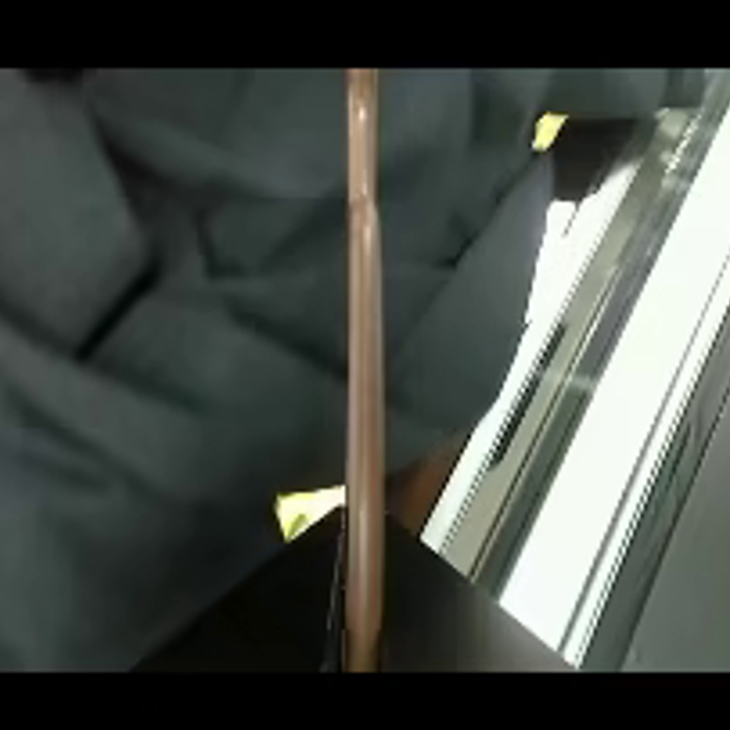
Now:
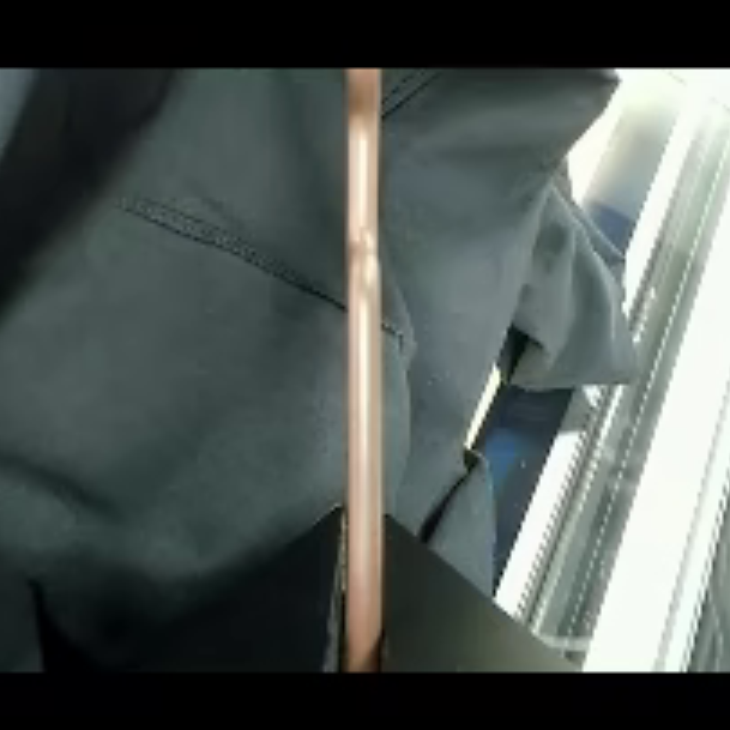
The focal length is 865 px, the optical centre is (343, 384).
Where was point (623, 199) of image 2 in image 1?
out of view
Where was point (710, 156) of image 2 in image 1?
out of view
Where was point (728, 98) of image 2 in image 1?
out of view
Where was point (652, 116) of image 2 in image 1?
out of view
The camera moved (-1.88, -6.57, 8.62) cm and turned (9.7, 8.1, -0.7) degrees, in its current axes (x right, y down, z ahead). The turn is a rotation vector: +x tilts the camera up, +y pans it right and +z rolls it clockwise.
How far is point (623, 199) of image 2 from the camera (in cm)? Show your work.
In image 1: out of view, so can't triangulate
Estimated depth ≈ 45.6 cm
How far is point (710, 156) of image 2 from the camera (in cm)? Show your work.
In image 1: out of view, so can't triangulate
Estimated depth ≈ 49.2 cm
